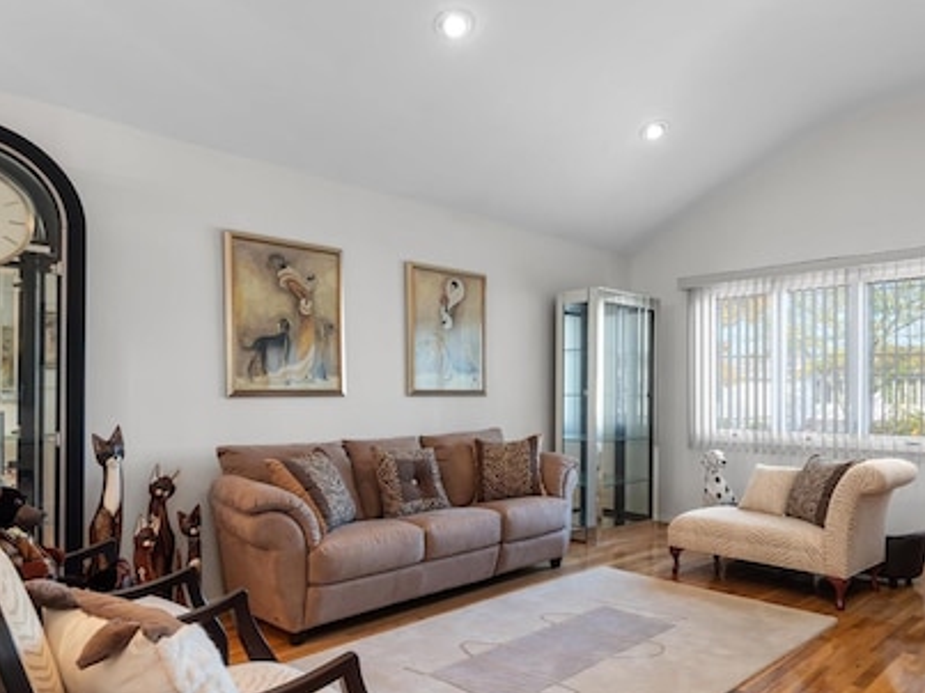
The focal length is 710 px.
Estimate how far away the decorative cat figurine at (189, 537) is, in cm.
361.3
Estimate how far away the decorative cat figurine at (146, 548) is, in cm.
339.1
